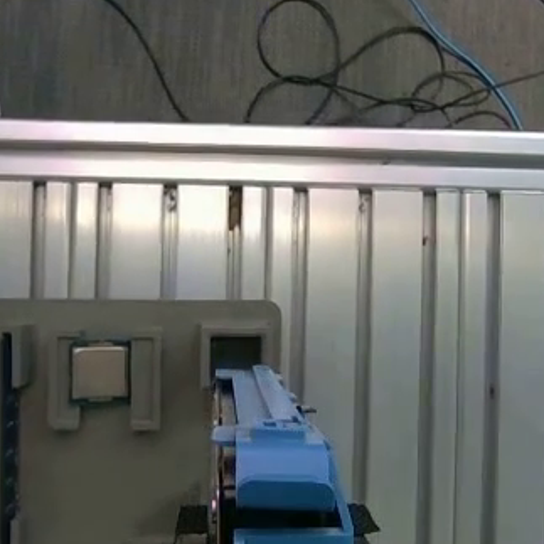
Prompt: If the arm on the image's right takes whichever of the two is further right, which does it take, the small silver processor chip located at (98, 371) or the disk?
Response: The disk.

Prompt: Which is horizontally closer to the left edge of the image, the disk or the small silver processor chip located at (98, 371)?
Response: The small silver processor chip.

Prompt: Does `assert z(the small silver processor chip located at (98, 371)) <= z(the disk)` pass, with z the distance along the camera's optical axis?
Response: No.

